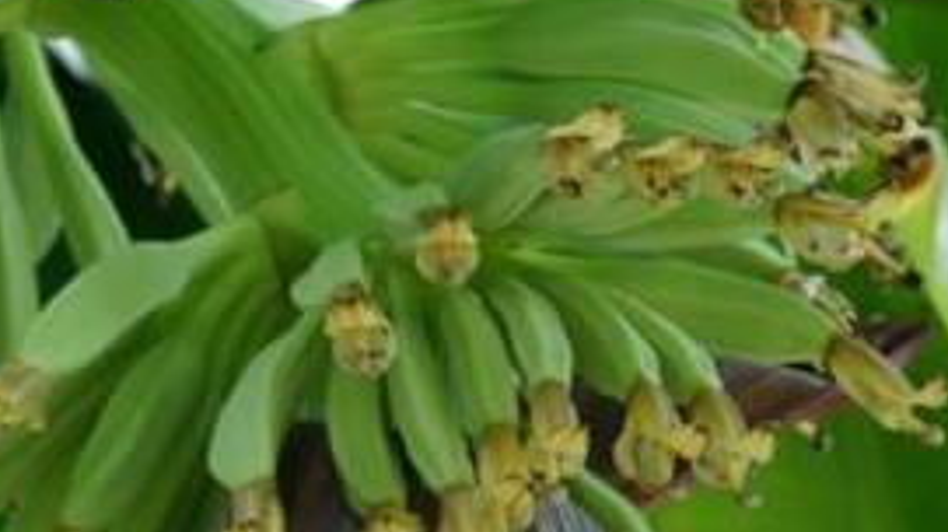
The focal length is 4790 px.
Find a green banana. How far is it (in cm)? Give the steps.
Position in the image: (547, 103)
Endpoints: (348, 92), (778, 113)
Size in pixels = √((778 − 348)² + (113 − 92)²) = 431 px
Real size ≈ 11.0 cm
Distance from the camera = focal length × real size / size in pixels = 4790 × 11.0 / 431 = 122.3 cm
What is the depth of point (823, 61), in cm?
113.7
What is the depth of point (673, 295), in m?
1.179
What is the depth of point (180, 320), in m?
1.204
